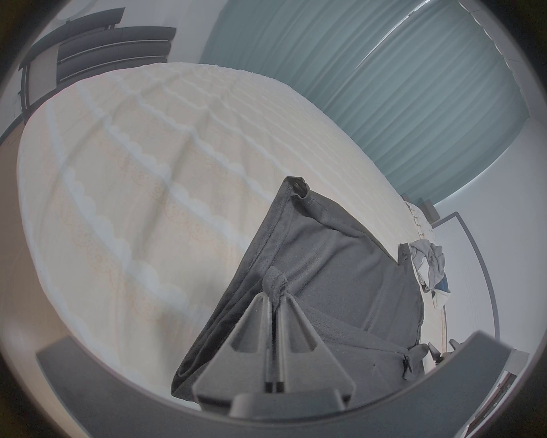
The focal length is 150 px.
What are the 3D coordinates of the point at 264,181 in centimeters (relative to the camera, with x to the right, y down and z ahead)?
(-1.1, -5.4, 20.6)

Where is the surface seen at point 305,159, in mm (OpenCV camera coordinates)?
(71, -131, 307)

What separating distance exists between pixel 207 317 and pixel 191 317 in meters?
0.01

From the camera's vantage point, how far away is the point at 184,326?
0.09 meters

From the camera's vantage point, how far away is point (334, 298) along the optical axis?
0.542 feet

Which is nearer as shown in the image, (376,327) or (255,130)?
(376,327)

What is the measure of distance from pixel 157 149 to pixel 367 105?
63.67 inches

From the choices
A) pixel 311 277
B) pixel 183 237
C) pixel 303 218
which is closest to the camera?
pixel 183 237

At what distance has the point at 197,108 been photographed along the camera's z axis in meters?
0.21

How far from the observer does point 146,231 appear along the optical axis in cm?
10.0

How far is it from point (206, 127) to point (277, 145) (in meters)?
0.14

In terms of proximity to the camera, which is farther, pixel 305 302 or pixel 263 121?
pixel 263 121

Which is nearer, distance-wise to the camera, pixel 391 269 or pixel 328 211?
pixel 328 211

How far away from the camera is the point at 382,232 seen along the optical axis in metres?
0.37

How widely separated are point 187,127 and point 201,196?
124 mm

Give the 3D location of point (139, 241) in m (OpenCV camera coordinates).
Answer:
(-0.107, 0.018, 0.093)

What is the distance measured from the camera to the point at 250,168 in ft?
0.66

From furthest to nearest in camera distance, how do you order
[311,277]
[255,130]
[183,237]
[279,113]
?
[279,113], [255,130], [311,277], [183,237]

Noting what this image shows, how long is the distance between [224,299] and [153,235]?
0.262ft

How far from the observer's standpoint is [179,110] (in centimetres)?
18.9

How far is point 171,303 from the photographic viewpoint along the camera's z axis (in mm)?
89

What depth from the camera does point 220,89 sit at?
0.961ft
